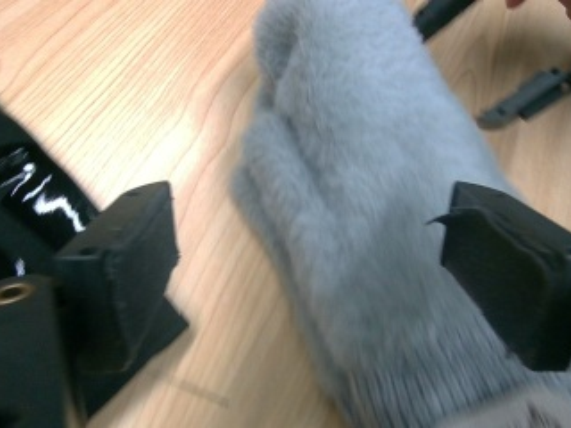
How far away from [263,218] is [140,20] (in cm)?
15.0

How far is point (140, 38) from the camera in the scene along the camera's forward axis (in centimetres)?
22.5

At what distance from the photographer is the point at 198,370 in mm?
154

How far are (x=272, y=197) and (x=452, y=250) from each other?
90mm

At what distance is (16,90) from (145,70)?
0.07m

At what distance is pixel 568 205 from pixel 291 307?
17.2 centimetres

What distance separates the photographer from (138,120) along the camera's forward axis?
0.20 meters

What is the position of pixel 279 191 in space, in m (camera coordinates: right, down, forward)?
(-0.003, -0.010, 0.170)

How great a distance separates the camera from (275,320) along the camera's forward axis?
0.550 feet

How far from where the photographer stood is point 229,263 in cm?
17.5

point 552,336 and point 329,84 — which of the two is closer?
point 552,336

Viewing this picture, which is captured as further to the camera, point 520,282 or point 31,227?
point 31,227

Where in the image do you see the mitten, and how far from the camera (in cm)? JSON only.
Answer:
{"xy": [361, 188], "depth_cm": 15.5}

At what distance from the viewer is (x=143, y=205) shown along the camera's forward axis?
90mm

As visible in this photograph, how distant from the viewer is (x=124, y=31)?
0.740 feet

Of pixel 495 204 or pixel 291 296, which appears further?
pixel 291 296

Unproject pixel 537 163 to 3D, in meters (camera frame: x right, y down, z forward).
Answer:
(0.151, -0.030, 0.231)

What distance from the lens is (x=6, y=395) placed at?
0.160 ft
